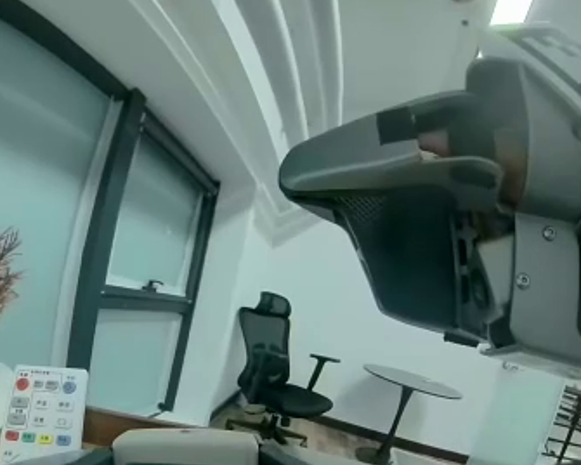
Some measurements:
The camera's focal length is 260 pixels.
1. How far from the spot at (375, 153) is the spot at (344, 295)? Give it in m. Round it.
2.67
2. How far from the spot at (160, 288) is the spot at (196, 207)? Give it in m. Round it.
0.65
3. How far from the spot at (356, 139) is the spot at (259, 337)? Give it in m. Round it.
2.00
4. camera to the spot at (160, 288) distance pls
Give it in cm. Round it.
137
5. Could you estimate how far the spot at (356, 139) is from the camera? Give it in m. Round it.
0.15
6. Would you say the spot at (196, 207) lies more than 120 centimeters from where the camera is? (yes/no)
Yes
